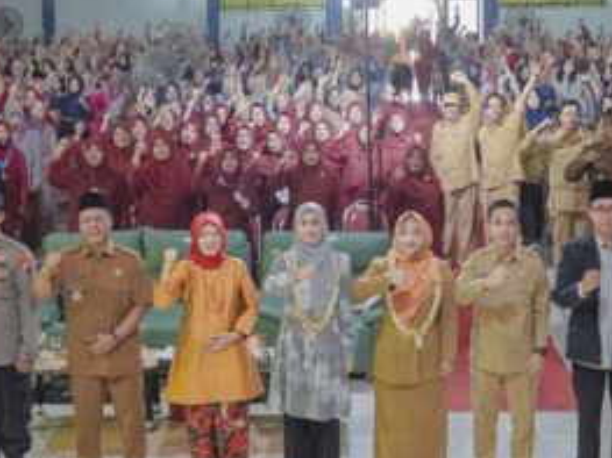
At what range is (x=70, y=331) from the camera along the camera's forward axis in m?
5.56

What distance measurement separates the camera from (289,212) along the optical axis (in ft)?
30.8

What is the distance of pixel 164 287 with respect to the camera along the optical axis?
5.52m

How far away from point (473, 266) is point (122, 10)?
15.9 meters

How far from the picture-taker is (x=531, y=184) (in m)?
9.86

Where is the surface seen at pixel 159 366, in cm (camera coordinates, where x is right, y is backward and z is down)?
(-77, -636, 71)

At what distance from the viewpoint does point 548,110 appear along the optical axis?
11279 millimetres

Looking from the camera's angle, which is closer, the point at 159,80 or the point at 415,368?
the point at 415,368

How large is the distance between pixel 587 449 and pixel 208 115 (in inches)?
201

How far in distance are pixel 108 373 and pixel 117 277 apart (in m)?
0.44

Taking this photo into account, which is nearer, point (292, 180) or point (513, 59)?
point (292, 180)

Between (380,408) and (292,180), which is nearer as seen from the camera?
(380,408)

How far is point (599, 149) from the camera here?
8.29 metres

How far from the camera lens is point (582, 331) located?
5.48 meters

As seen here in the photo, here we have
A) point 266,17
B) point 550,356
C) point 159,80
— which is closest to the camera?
point 550,356

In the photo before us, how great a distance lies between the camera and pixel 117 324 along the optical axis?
5.54 metres

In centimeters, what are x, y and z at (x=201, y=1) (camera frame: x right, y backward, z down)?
(-180, -2046, -391)

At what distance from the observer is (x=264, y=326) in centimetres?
718

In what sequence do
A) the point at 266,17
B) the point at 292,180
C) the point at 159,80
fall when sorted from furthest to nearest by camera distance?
the point at 266,17 > the point at 159,80 > the point at 292,180

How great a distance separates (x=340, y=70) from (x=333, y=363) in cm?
889

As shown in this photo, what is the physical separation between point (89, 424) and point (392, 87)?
27.6 ft

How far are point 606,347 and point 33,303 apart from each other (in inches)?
102

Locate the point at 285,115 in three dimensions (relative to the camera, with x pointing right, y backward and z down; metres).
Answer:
(-0.18, -10.22, -0.97)
